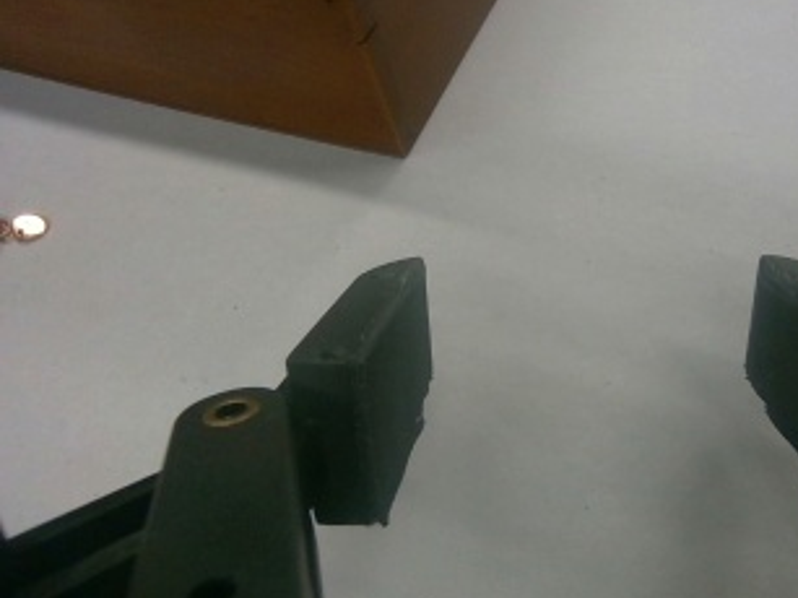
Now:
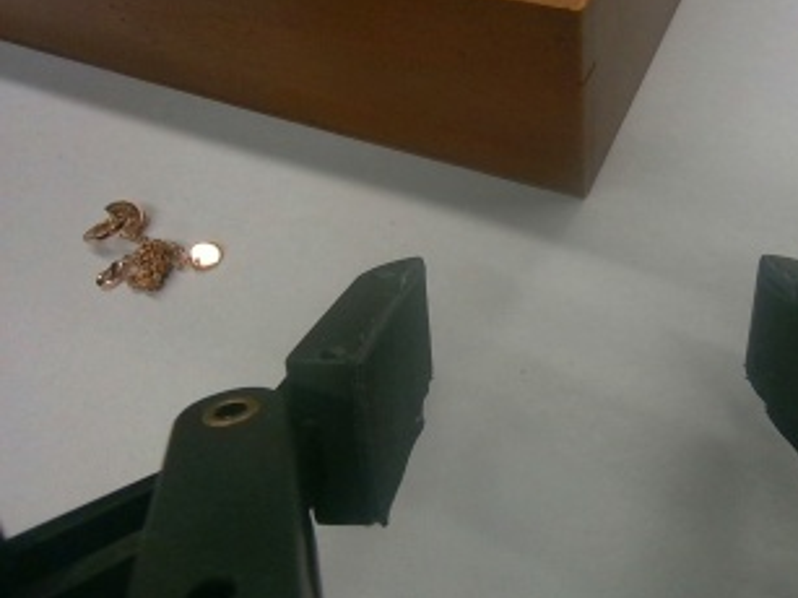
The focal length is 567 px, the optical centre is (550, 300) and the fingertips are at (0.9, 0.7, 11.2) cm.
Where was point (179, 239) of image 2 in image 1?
[3, 213]
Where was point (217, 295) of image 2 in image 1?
[42, 266]
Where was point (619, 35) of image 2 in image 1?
[412, 0]
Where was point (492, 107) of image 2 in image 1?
[296, 72]
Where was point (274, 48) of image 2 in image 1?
[83, 20]
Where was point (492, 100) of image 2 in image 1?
[293, 64]
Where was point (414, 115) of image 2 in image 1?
[232, 84]
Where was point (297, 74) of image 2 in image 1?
[114, 47]
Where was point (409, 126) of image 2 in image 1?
[231, 96]
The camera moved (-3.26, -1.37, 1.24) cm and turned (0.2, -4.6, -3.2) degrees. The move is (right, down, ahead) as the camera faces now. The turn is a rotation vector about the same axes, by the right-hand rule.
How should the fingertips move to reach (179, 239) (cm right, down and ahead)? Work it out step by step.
In image 1: (3, 213)
Lens distortion: small
With the camera's turn undone = (3, 213) rotated by (-0.2, 4.6, 3.2) degrees = (90, 194)
Shift in x = 90 - 179 = -89 px
Pixels from centre = 90 - 550 = -460 px
Depth = (focal length * move right - pixels from centre * move ahead) / shift = (567 * (-3.26) - (-460) * 1.24) / (-89) = (-1848.42 - (-570.4)) / (-89) = -1278.02 / (-89) = 14.4 cm
Right of the camera = (x - centre x) * depth / focal length = (179 - 550) * 14.4 / 567 = -9.4 cm
Down from the camera = (y - centre y) * depth / focal length = (239 - 300) * 14.4 / 567 = -1.5 cm
Offset = (right, down, depth) - fingertips = (-9.4, -1.5, 14.4) - (0.9, 0.7, 11.2) = (-10.3, -2.2, 3.2) cm
Between the fingers? no
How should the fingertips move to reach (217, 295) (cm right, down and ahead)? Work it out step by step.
In image 1: (42, 266)
Lens distortion: small
With the camera's turn undone = (42, 266) rotated by (-0.2, 4.6, 3.2) degrees = (121, 245)
Shift in x = 121 - 217 = -96 px
Pixels from centre = 121 - 550 = -429 px
Depth = (focal length * move right - pixels from centre * move ahead) / shift = (567 * (-3.26) - (-429) * 1.24) / (-96) = (-1848.42 - (-531.96)) / (-96) = -1316.46 / (-96) = 13.7 cm
Right of the camera = (x - centre x) * depth / focal length = (217 - 550) * 13.7 / 567 = -8.0 cm
Down from the camera = (y - centre y) * depth / focal length = (295 - 300) * 13.7 / 567 = -0.1 cm
Offset = (right, down, depth) - fingertips = (-8.0, -0.1, 13.7) - (0.9, 0.7, 11.2) = (-8.9, -0.8, 2.5) cm
Between the fingers? no
